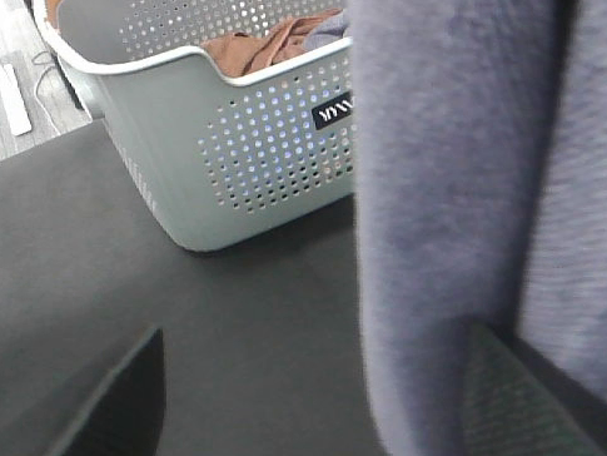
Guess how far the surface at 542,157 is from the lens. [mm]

102 mm from the camera.

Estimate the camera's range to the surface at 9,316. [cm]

About 53.1 cm.

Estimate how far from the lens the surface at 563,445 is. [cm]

That's 8.6 cm.

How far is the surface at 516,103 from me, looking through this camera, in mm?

That's 96 mm.

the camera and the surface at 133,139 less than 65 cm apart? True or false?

true

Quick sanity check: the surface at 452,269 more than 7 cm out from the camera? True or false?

true

